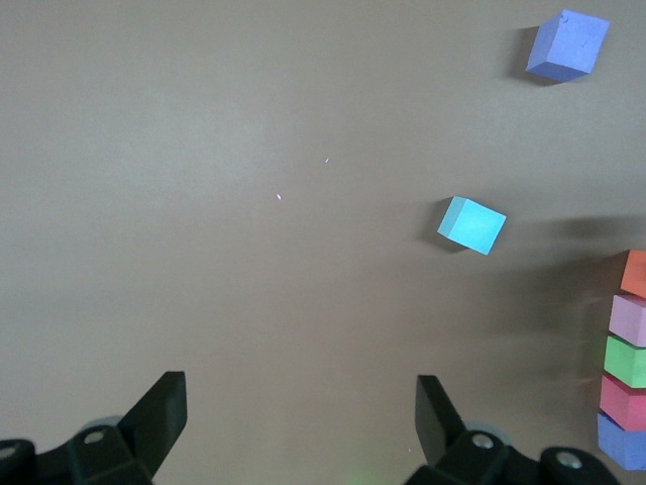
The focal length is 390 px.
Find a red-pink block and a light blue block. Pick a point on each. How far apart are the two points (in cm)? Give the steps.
Red-pink block: pixel (622, 401), depth ≈ 59.7 cm
Light blue block: pixel (469, 224), depth ≈ 53.0 cm
Offset in the image plane ≈ 37.3 cm
Depth offset = 59.7 - 53.0 = 6.7 cm
Straight-line distance = √(offset in the image plane² + depth offset²) = √(37.3² + 6.7²) = 37.9 cm
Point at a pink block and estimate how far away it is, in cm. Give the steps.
Pixel: (629, 307)
Edge pixels: (627, 295), (627, 341)
Span in pixels = 341 - 295 = 46 px
Actual span ≈ 6.8 cm
Distance = focal length × actual span / span in pixels = 390 × 6.8 / 46 = 57.7 cm
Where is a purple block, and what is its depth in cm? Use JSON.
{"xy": [624, 447], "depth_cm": 59.8}
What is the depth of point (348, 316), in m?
0.623
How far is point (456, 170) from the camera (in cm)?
57.5
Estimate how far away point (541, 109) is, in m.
0.556
